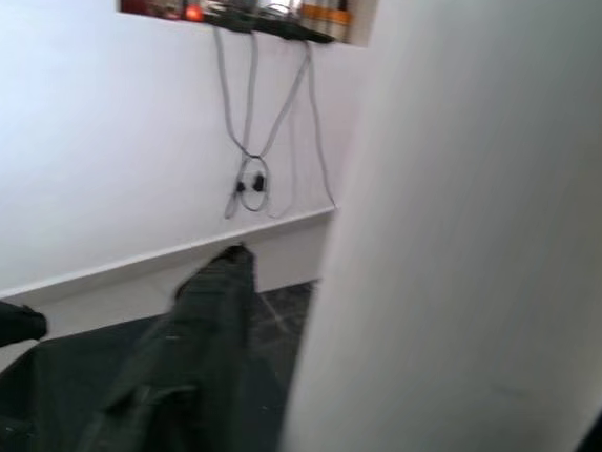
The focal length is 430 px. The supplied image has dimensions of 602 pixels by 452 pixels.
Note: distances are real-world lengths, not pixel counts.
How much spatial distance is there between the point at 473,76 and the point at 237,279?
0.058 m

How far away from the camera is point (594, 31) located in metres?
0.048

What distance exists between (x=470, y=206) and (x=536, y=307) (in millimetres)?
15

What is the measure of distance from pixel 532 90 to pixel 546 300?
0.083 ft

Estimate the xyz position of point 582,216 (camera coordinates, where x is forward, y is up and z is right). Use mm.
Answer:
(50, 1, 34)

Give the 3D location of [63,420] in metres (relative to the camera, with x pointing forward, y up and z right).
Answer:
(0.243, -0.109, -0.132)

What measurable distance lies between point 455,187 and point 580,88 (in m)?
0.017

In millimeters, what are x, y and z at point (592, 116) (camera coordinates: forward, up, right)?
(46, 12, 32)

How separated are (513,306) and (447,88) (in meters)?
0.028

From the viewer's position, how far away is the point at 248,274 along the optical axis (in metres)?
0.094

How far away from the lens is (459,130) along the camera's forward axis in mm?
50

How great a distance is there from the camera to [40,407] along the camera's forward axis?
247mm

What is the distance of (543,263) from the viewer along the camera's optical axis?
5.2cm

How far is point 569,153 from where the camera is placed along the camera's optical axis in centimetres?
4.9

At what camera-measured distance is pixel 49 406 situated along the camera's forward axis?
24.8cm

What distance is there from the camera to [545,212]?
5.1 cm

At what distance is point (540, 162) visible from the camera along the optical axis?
0.162ft

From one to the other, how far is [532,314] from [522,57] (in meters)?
0.031
